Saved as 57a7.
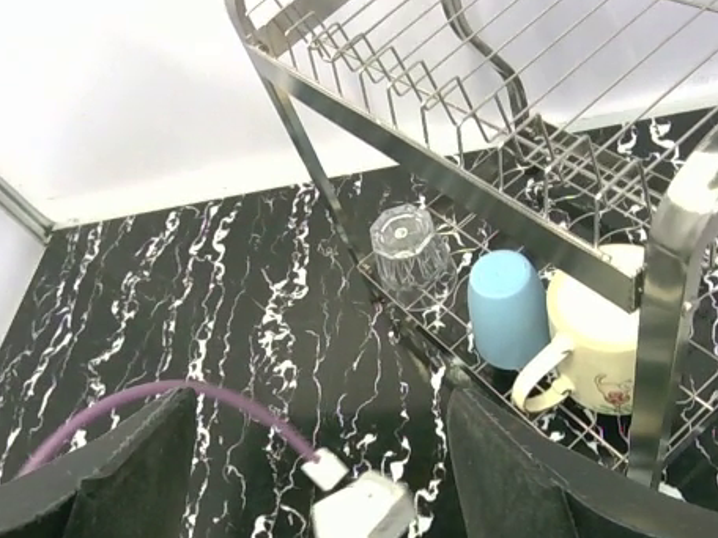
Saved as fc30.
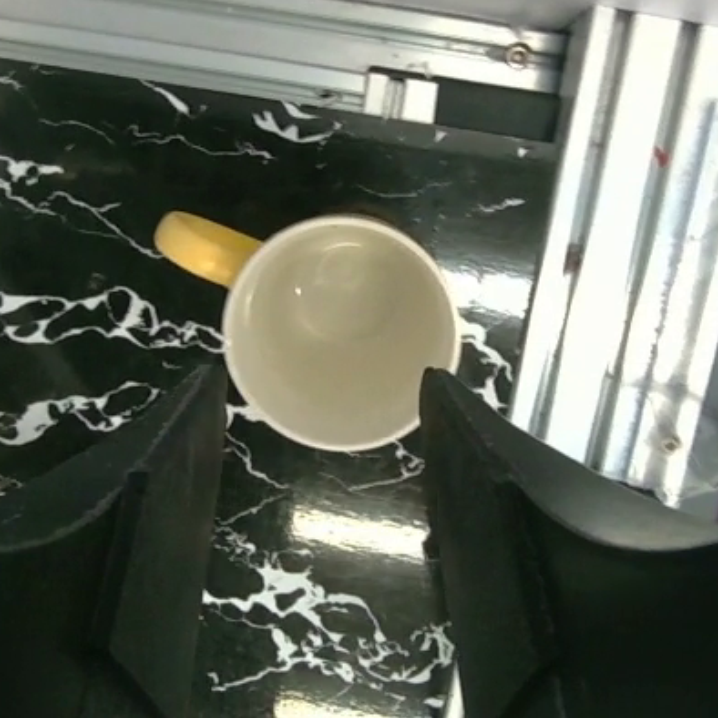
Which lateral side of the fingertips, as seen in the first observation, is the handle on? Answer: right
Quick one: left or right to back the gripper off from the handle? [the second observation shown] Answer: right
